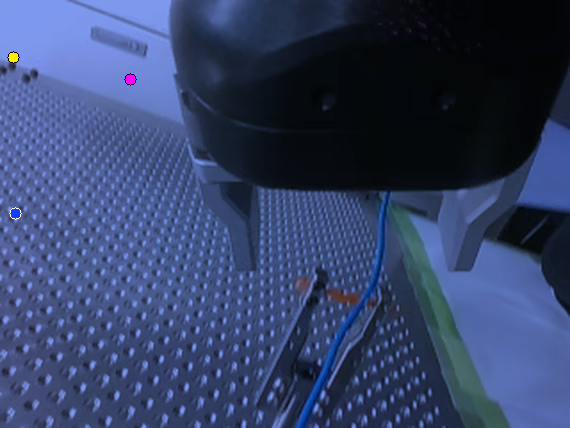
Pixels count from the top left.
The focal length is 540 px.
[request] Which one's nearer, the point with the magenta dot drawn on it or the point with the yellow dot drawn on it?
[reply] the point with the yellow dot drawn on it
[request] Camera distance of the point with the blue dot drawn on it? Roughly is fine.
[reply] 0.46 m
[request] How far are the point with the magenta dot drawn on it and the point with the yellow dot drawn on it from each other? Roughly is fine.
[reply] 0.32 m
